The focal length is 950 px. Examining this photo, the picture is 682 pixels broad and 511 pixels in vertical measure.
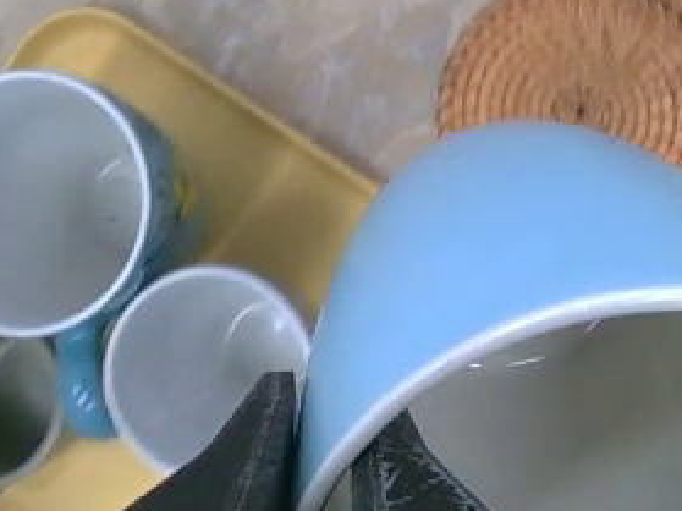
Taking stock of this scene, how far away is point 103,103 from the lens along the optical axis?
29.1 centimetres

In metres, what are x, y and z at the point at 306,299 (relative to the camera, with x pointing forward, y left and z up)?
(0.385, 0.013, -0.018)

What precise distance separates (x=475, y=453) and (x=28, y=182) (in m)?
0.235

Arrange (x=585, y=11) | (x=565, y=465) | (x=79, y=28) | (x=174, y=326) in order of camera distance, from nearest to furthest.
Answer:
1. (x=565, y=465)
2. (x=174, y=326)
3. (x=585, y=11)
4. (x=79, y=28)

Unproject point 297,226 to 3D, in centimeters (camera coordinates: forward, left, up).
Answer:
(38.7, 1.7, 1.2)

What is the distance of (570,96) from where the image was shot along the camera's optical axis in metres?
0.367

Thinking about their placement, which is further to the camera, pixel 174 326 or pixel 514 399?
pixel 174 326

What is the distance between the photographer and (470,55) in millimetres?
374

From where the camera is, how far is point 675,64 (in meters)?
0.361

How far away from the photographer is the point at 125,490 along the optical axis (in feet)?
1.306

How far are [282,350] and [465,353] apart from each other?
27.5 cm

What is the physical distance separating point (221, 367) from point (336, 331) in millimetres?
238

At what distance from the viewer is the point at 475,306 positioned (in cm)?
10.3

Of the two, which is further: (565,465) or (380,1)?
(380,1)

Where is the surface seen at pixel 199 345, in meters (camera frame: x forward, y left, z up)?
(0.347, 0.051, -0.032)

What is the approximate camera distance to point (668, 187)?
13.1cm

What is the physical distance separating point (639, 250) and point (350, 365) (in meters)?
0.036

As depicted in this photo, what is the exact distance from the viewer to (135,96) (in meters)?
0.398

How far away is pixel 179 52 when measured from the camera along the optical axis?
0.383 m

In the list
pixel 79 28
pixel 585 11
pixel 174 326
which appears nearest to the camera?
pixel 174 326

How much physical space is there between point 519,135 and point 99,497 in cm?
30.1

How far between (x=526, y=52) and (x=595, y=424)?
22.2 centimetres
